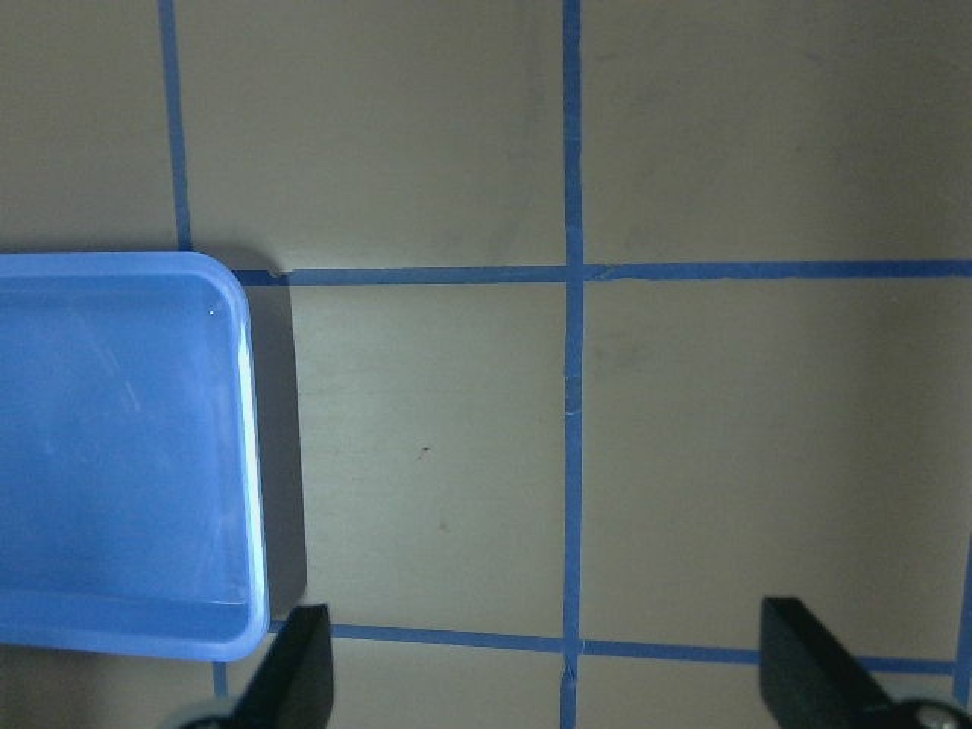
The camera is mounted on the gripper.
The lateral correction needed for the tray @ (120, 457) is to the left.
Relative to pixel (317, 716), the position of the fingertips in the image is higher.
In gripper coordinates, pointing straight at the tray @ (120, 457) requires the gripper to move down.
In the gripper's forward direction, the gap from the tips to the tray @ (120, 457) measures 0.310 m.
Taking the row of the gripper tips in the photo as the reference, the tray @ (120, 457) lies above it.
